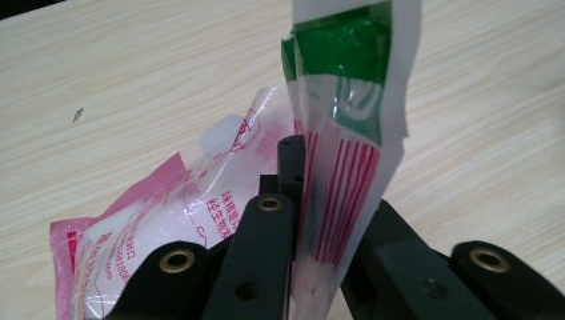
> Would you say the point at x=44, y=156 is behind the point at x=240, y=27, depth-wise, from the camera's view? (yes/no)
no
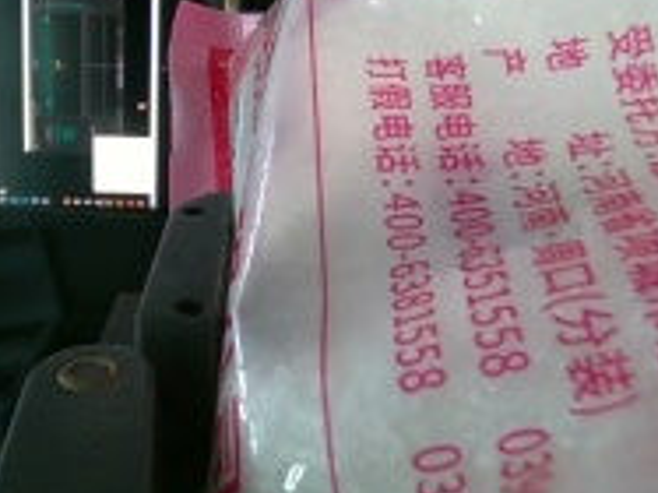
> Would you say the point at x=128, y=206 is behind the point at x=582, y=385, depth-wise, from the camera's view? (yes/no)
yes
